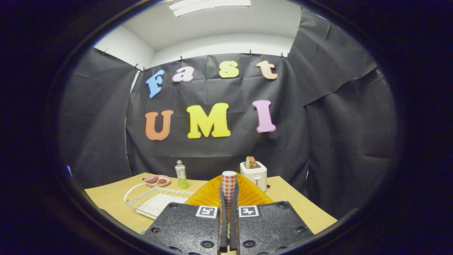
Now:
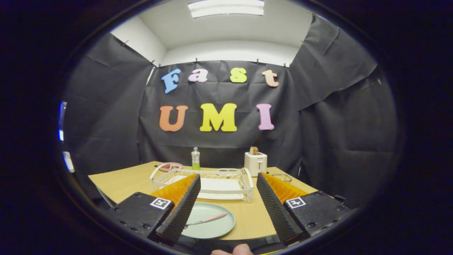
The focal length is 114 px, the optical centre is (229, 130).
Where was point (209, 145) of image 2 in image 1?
[199, 154]
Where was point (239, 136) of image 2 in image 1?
[233, 142]
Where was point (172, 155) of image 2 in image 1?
[161, 166]
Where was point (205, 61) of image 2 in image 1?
[191, 58]
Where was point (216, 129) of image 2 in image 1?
[205, 135]
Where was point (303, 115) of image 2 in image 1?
[309, 111]
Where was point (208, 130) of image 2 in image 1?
[197, 137]
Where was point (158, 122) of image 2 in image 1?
[144, 131]
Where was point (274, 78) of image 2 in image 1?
[272, 69]
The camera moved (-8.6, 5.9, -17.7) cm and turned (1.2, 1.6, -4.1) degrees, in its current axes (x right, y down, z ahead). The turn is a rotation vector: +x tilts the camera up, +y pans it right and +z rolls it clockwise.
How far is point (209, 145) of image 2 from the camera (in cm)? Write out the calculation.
Match in image 1: (199, 154)
Lens distortion: too large to triangulate
Depth: about 102.1 cm
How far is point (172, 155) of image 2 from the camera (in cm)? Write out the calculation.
Match in image 1: (161, 166)
Lens distortion: too large to triangulate
Depth: about 97.9 cm
